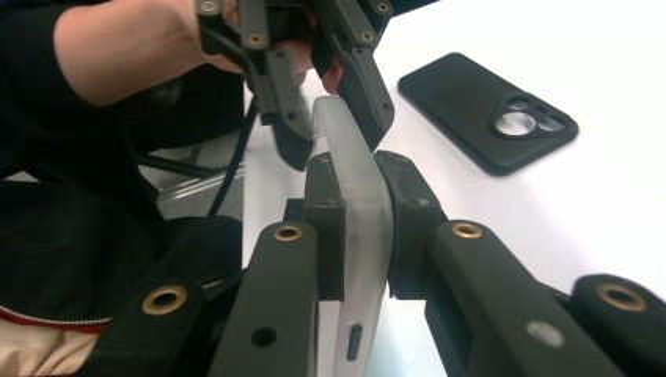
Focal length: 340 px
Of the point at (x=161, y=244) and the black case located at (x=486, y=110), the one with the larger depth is the point at (x=161, y=244).
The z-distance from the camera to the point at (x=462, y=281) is 2.4 inches.
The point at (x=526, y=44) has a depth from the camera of 13.8 inches.
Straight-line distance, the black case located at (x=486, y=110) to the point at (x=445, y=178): 2.9 inches.
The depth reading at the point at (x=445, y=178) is 10.8 inches.
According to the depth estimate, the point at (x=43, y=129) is 11.9 inches from the camera.
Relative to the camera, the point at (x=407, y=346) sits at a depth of 8.0 inches.
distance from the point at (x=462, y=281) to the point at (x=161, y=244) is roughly 13.4 inches
